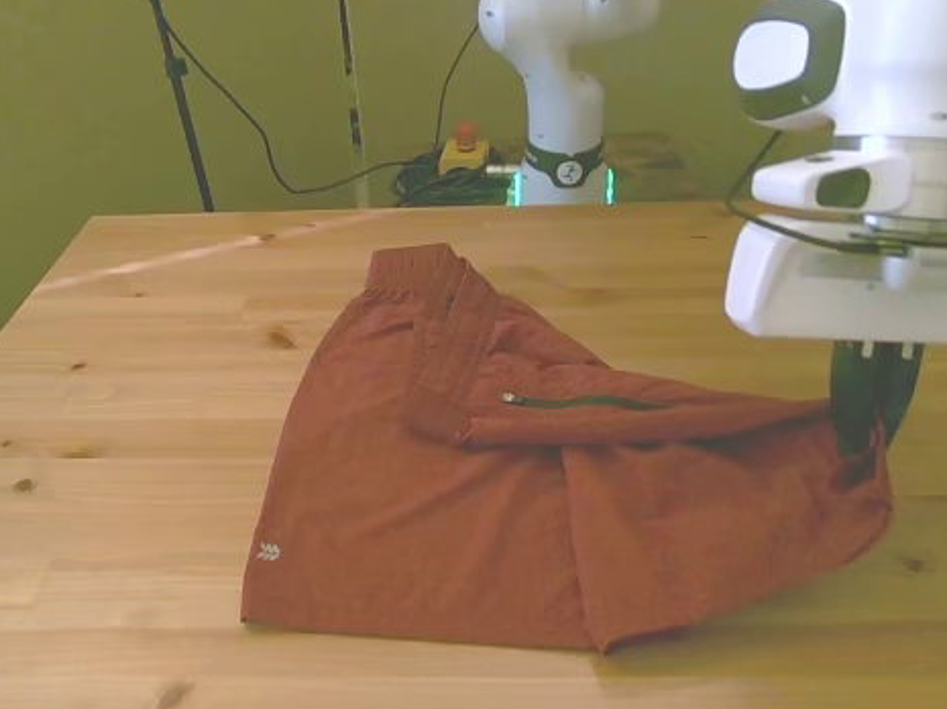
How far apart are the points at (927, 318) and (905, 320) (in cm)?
1.4
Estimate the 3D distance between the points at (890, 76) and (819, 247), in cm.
10.6
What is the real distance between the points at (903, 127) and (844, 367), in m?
0.155
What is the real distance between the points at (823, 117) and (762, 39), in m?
0.067
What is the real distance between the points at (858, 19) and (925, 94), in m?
0.064
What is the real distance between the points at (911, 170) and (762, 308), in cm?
11.3
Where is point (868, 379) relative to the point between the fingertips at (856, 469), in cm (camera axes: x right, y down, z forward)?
-0.3, -6.2, -2.1
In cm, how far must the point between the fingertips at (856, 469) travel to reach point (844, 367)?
7.2
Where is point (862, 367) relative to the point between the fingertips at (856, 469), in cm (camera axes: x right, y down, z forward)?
-0.8, -7.0, -2.3
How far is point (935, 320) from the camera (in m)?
0.493
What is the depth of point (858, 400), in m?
0.505
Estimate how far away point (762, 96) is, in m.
0.536
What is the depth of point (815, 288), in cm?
48.4
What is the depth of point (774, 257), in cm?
47.4
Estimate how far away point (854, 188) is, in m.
0.461
